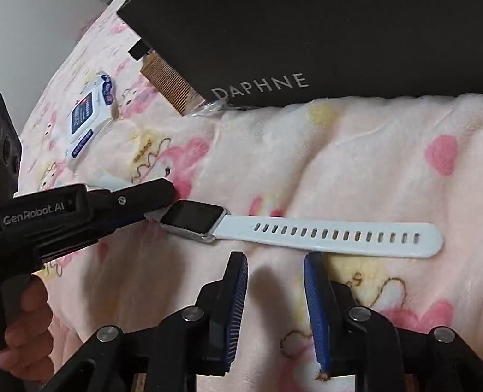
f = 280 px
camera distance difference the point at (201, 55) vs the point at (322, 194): 3.1 centimetres
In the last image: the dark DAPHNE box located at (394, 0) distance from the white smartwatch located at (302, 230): 11.1 centimetres
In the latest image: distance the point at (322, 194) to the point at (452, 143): 6.7 centimetres
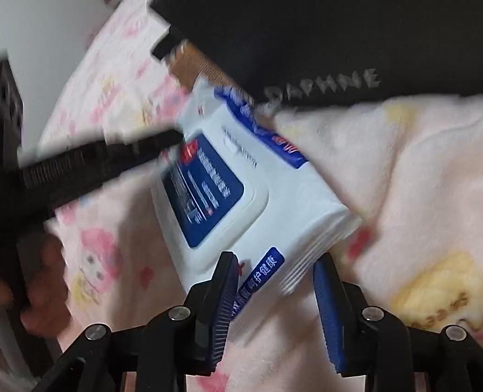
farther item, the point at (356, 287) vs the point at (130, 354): The point at (356, 287)
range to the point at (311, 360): 10.9 centimetres
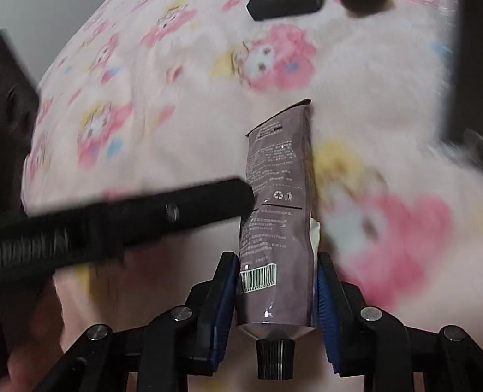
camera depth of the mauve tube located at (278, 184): 12.8 centimetres
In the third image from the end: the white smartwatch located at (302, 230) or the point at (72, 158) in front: The white smartwatch located at (302, 230)
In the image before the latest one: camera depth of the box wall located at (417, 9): 7.8 centimetres
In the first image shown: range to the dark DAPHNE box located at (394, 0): 8.4 centimetres
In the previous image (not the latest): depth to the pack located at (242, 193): 14.4 centimetres
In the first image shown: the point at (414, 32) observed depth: 9.4 centimetres
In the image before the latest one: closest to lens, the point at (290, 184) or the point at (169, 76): The point at (290, 184)
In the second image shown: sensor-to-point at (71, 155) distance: 11.3 centimetres
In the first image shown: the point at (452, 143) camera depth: 9.9 centimetres
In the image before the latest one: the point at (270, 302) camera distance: 12.7 centimetres
